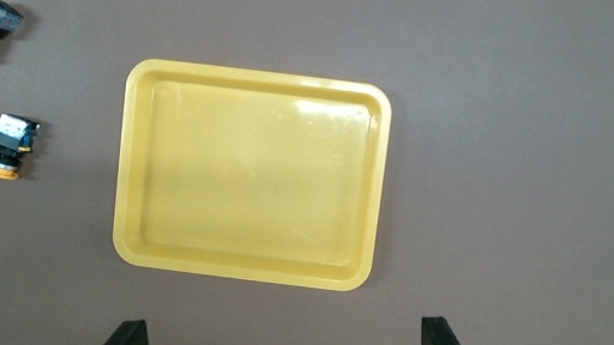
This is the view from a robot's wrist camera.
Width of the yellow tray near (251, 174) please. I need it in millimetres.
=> 332 mm
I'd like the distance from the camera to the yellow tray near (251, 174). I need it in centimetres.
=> 60.9 cm
